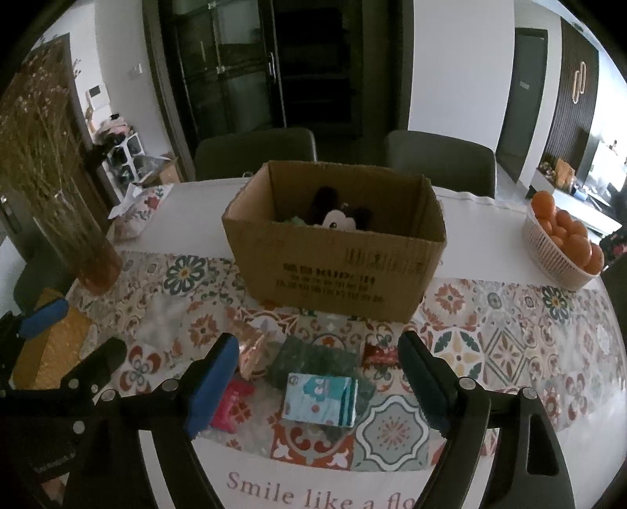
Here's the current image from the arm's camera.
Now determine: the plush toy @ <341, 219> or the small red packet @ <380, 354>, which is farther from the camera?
the plush toy
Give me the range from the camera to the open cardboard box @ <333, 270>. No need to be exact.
254 mm
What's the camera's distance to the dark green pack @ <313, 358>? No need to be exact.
267 mm
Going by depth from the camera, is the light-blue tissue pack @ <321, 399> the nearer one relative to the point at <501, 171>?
yep
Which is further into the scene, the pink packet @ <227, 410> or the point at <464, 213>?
the point at <464, 213>
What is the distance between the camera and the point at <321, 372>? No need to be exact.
258 mm
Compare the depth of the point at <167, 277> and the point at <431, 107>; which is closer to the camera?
the point at <167, 277>
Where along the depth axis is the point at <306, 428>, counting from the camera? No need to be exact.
236 mm
